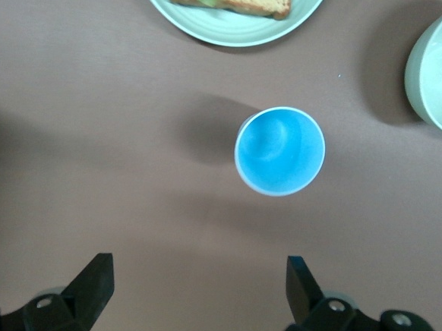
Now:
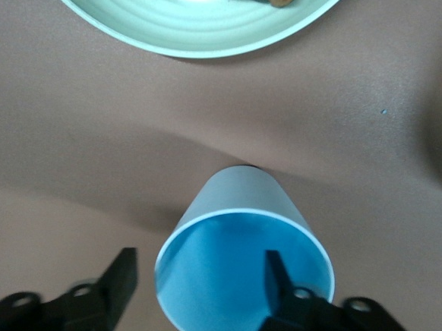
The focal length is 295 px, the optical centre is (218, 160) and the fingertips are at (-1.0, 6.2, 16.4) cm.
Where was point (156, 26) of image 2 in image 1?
[210, 31]
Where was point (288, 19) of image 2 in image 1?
[284, 26]
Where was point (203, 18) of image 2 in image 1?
[238, 27]
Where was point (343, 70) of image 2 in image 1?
[313, 53]
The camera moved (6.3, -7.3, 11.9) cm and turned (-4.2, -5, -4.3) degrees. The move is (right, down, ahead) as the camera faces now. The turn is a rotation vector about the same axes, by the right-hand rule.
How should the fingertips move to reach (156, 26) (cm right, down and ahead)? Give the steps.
In image 1: (210, 31)
Lens distortion: small
With the camera's turn undone = (210, 31) rotated by (4.2, 5, 4.3) degrees = (247, 5)
Parallax in x = 247 - 156 = 91 px
Pixels from centre = 247 - 218 = 29 px
Depth = (focal length · move right - pixels from centre · move ahead) / parallax = (295 · 6.3 - 29 · 11.9) / 91 = (1858.5 - 345.1) / 91 = 1513.4 / 91 = 16.6 cm
Right of the camera = (x - centre x) · depth / focal length = (156 - 218) · 16.6 / 295 = -3.5 cm
Down from the camera = (y - centre y) · depth / focal length = (26 - 160) · 16.6 / 295 = -7.5 cm
From the fingertips = (right, down, depth) - fingertips = (-3.5, -7.5, 16.6) - (-1.0, 6.2, 16.4) = (-2.5, -13.7, 0.2) cm
Between the fingers? no
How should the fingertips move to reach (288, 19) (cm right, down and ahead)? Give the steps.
In image 1: (284, 26)
Lens distortion: small
With the camera's turn undone = (284, 26) rotated by (4.2, 5, 4.3) degrees = (326, 2)
Parallax in x = 326 - 288 = 38 px
Pixels from centre = 326 - 218 = 108 px
Depth = (focal length · move right - pixels from centre · move ahead) / parallax = (295 · 6.3 - 108 · 11.9) / 38 = (1858.5 - 1285.2) / 38 = 573.3 / 38 = 15.1 cm
Right of the camera = (x - centre x) · depth / focal length = (288 - 218) · 15.1 / 295 = 3.6 cm
Down from the camera = (y - centre y) · depth / focal length = (19 - 160) · 15.1 / 295 = -7.2 cm
From the fingertips = (right, down, depth) - fingertips = (3.6, -7.2, 15.1) - (-1.0, 6.2, 16.4) = (4.6, -13.4, -1.3) cm
Between the fingers? no
